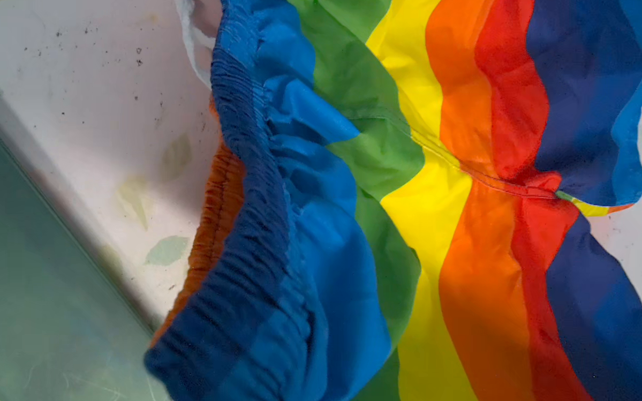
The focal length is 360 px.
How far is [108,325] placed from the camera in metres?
0.173

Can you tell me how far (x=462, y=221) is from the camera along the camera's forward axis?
0.295m

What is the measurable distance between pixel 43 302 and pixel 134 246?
54mm

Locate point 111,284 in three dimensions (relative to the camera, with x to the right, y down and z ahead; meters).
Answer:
(-0.112, 0.042, 0.176)

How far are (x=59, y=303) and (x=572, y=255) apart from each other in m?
0.380

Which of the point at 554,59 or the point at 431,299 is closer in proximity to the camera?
the point at 431,299

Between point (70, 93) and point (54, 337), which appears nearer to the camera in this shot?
point (54, 337)

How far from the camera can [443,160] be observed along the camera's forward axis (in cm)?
27.8

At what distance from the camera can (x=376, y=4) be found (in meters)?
0.243

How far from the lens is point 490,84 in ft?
1.031

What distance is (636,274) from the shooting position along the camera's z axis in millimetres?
525

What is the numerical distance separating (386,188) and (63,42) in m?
0.196

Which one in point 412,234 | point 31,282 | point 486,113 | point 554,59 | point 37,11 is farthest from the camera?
point 554,59

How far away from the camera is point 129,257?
0.653ft

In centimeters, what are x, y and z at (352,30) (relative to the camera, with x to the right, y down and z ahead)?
(1.7, -9.7, 23.1)

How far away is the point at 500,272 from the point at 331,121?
7.58 inches

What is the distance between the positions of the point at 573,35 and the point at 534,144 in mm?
104

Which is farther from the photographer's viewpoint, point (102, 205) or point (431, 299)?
point (431, 299)

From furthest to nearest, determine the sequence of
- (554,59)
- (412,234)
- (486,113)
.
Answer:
(554,59) > (486,113) > (412,234)

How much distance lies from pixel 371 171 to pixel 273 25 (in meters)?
0.090

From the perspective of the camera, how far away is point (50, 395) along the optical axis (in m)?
0.157

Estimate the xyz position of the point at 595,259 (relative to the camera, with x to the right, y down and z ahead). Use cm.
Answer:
(23.1, 4.8, 34.4)

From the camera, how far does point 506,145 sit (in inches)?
12.42
